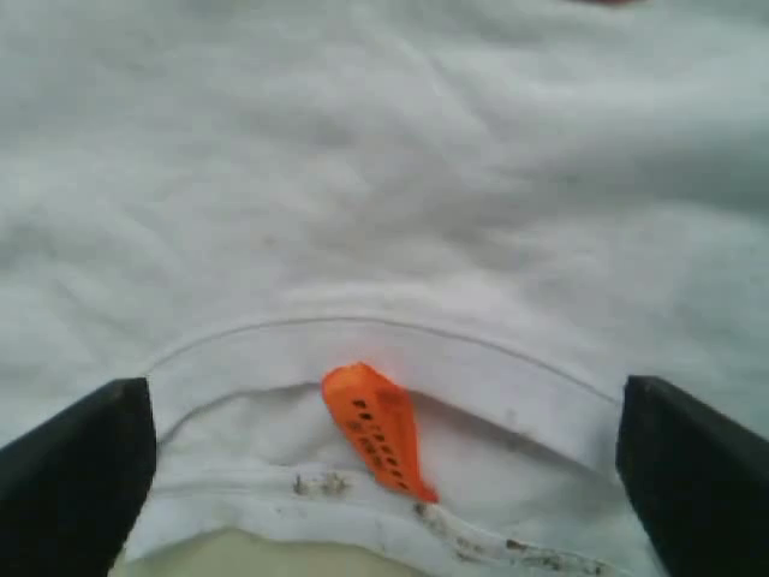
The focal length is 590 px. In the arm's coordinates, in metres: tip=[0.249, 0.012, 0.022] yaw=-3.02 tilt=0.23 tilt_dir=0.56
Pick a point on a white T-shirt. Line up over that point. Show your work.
White T-shirt: at (292, 204)
Going straight down, the gripper lands at: (422, 311)
Gap right in the picture ≈ -0.035 m
Gap up in the picture ≈ 0.027 m
Picture right, in the arm's axes = (cos(yaw), sin(yaw)) = (cos(-3.02), sin(-3.02)) = (-0.993, -0.121)
Picture up, in the arm's axes = (-sin(yaw), cos(yaw)) = (0.121, -0.993)
Move = gap right × picture right + gap up × picture up = -0.035 × (-0.993, -0.121) + 0.027 × (0.121, -0.993) = (0.038, -0.023) m
New position = tip + move = (0.249, 0.012) + (0.038, -0.023) = (0.287, -0.011) m
Distance to move = √(0.038² + (-0.023)²) = 0.044 m
Lined up before moving (within 0.02 m)? 0.044 ≥ 0.02, so no
